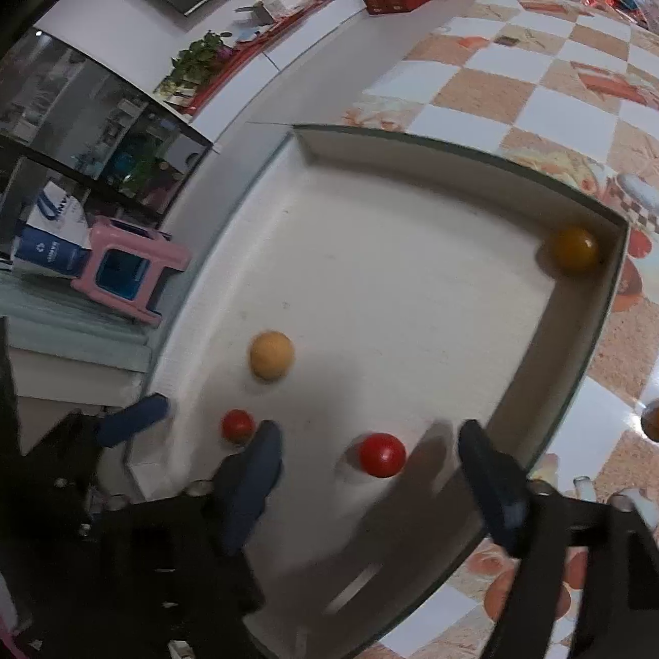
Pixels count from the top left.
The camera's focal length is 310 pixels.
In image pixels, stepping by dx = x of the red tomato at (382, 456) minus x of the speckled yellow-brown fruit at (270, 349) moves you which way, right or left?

Right

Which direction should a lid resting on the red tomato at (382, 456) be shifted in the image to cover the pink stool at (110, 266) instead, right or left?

Left

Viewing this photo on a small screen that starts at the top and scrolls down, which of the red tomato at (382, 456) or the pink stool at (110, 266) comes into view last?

The red tomato

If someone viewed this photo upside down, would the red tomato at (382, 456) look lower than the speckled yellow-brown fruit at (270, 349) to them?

No

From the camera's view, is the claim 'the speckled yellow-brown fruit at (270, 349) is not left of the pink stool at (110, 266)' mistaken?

No

